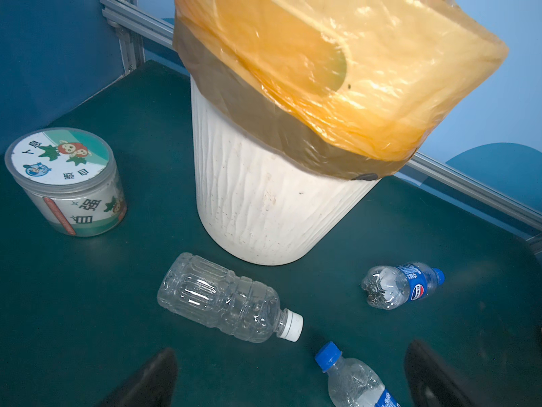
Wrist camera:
Q: What's the z-distance of the surface at (267, 326) from the camera?
Options: 23.7 centimeters | 13.5 centimeters
A: 23.7 centimeters
Q: What's the z-distance of the surface at (520, 370) from the camera?
Options: 54.1 centimeters | 35.0 centimeters | 14.7 centimeters | 22.7 centimeters
A: 35.0 centimeters
Q: What's the z-distance of the surface at (162, 206) from the camera?
Options: 322.7 centimeters | 152.3 centimeters | 33.9 centimeters | 71.9 centimeters
A: 33.9 centimeters
